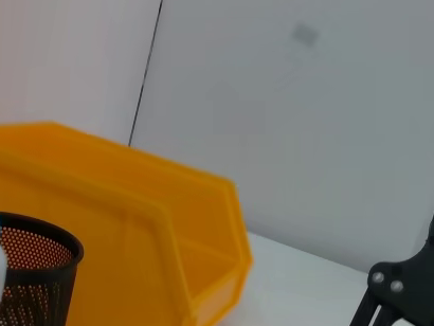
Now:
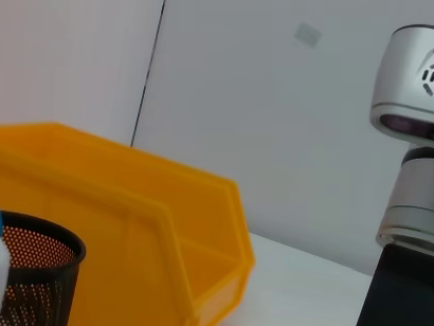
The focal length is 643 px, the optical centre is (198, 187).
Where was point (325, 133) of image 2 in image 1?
[323, 133]
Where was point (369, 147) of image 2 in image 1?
[367, 146]
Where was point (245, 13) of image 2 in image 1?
[242, 12]
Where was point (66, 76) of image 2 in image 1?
[63, 76]
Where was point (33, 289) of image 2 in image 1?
[31, 290]
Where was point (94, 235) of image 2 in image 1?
[92, 235]
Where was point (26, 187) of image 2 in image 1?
[24, 188]
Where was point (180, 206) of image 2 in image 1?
[178, 206]
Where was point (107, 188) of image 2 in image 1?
[105, 189]
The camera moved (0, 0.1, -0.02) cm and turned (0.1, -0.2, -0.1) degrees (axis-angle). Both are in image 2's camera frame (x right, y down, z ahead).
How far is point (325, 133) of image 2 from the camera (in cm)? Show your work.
Match in image 1: (323, 133)
Lens distortion: small
With the camera's turn undone = (323, 133) rotated by (-0.1, 0.2, 0.1) degrees = (325, 134)
Disparity in y = 134 − 133 = 1 px, too small to triangulate
Depth ≈ 81.0 cm
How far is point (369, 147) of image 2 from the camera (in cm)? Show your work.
Match in image 1: (367, 146)
Lens distortion: small
With the camera's turn undone = (367, 146) rotated by (-0.1, 0.2, 0.1) degrees = (369, 147)
Disparity in x = 369 − 369 = 0 px, too small to triangulate
Depth ≈ 79.5 cm
